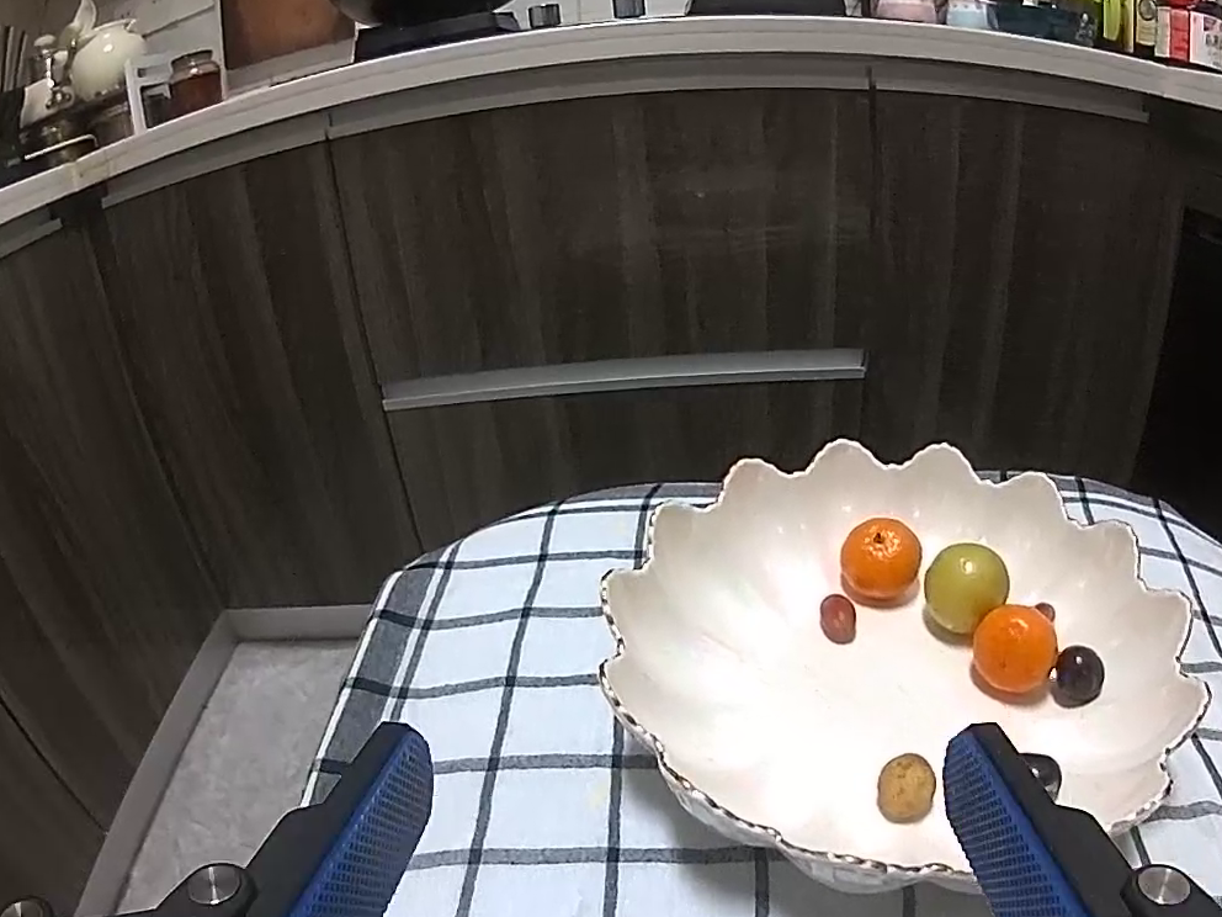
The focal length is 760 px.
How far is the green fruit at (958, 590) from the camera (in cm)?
40.4
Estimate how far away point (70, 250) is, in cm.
66.3
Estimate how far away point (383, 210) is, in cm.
74.1
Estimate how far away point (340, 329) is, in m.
0.819
